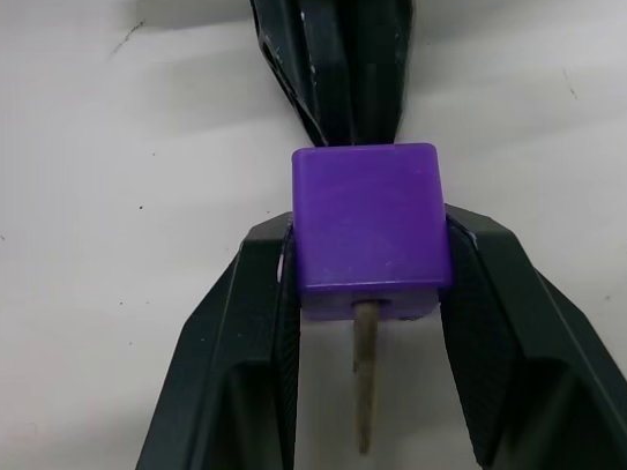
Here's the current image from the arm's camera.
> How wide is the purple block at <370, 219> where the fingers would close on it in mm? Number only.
27
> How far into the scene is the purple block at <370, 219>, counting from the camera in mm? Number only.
81
